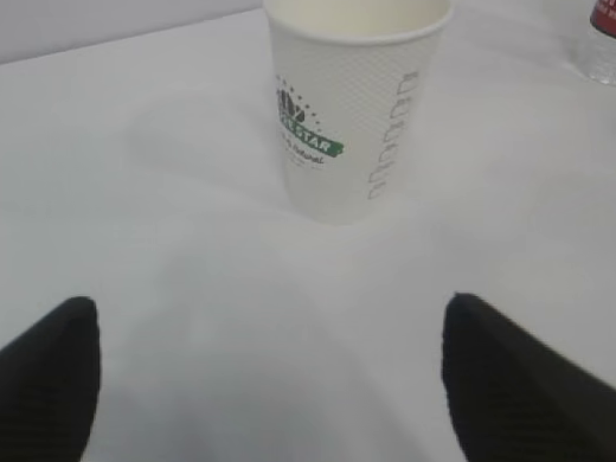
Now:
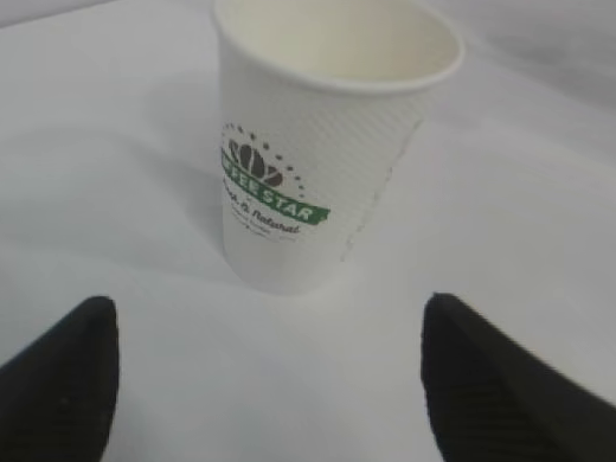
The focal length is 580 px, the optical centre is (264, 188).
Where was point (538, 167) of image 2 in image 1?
[591, 191]
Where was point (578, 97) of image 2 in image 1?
out of view
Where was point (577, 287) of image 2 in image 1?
[585, 292]
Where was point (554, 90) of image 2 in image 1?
out of view
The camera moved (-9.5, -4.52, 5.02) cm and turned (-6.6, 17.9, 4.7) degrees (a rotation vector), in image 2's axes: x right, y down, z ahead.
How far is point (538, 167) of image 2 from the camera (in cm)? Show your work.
Same point in image 1: (591, 191)
Lens distortion: small
Without the rotation = (591, 191) rotated by (6.6, -17.9, -4.7) degrees = (380, 110)
Shift in x = 380 − 538 = -158 px
Pixels from centre = 380 − 264 = 116 px
Depth = (focal length × move right − pixels from centre × move ahead) ÷ shift = (580 × (-9.5) − 116 × 5.02) ÷ (-158) = (-5510 − 582.32) ÷ (-158) = -6092.32 ÷ (-158) = 38.6 cm
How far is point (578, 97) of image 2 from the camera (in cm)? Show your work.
Same point in image 1: out of view, so can't triangulate
Depth by eye ≈ 47.5 cm
